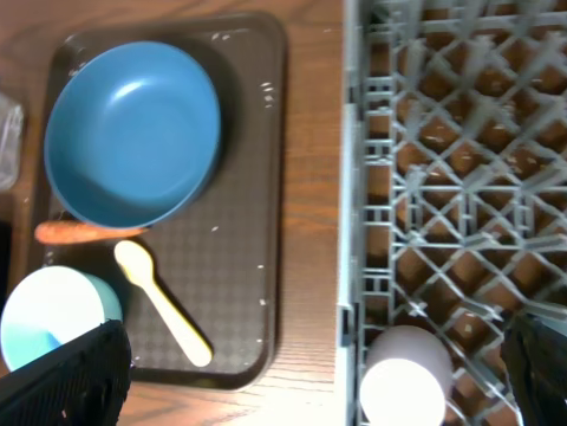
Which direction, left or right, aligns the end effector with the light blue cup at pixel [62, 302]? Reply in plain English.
The lateral correction needed for the light blue cup at pixel [62, 302] is to the left.
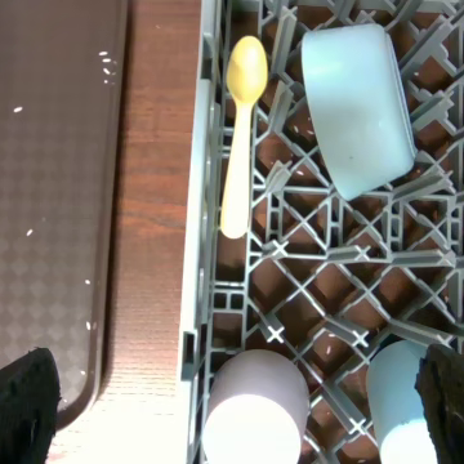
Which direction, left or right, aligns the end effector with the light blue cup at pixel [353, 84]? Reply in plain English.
The lateral correction needed for the light blue cup at pixel [353, 84] is to the right.
